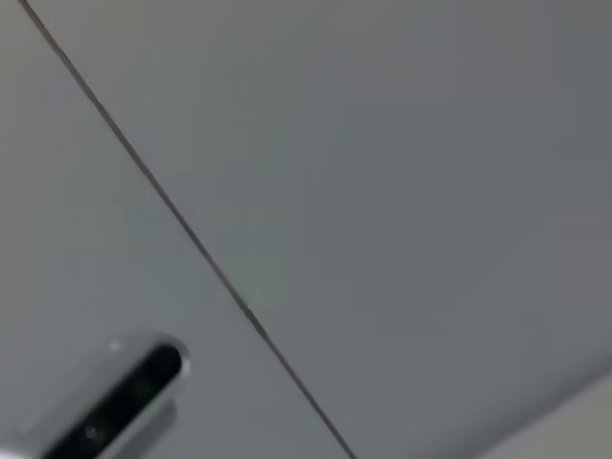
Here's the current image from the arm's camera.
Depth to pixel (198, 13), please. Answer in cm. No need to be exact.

66

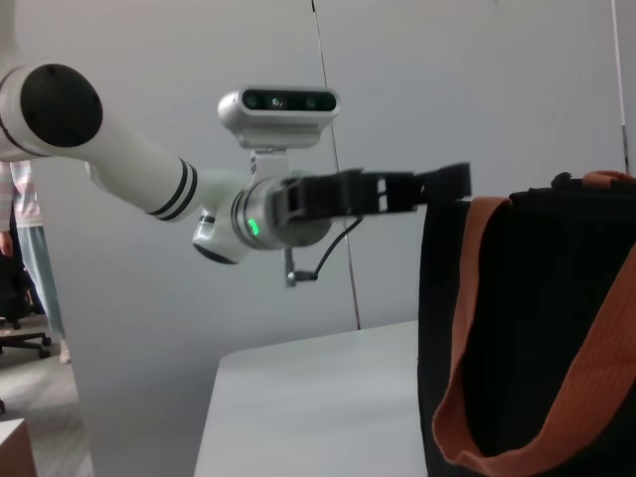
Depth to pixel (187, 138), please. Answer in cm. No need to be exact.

78

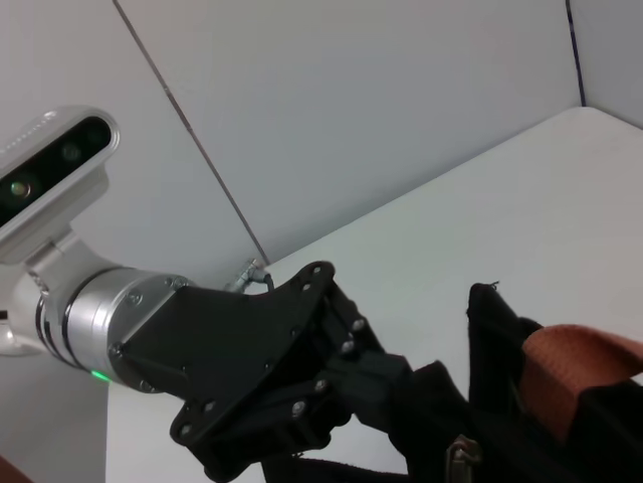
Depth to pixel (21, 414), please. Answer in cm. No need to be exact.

70

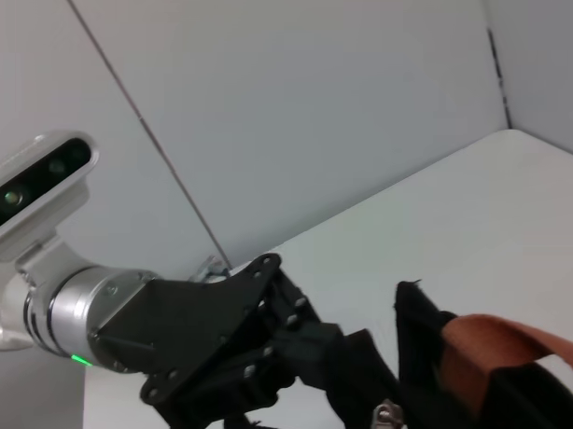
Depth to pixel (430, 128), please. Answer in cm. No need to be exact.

71

